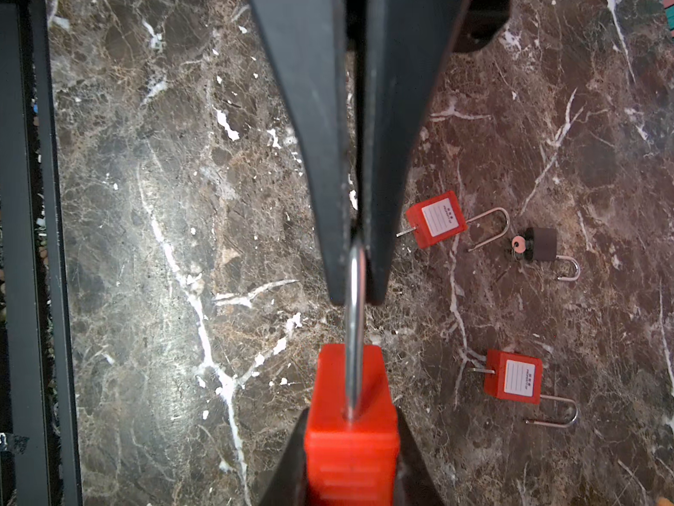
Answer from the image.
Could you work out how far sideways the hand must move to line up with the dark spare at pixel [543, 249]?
About 20.5 cm right, I think.
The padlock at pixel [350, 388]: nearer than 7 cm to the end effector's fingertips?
Yes
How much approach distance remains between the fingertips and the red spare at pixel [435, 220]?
19.5 cm ahead.
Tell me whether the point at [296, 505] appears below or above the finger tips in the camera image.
The point at [296, 505] appears below the finger tips in the camera image.
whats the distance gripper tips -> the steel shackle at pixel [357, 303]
It's 4.9 cm.
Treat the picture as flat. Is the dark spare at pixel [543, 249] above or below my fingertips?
In the picture, the dark spare at pixel [543, 249] is above the fingertips.
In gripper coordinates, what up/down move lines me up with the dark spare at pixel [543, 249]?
It's 4.2 cm down.
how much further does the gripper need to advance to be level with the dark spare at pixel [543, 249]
About 20.6 cm along the axis.
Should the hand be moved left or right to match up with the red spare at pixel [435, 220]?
Confirmed: right.
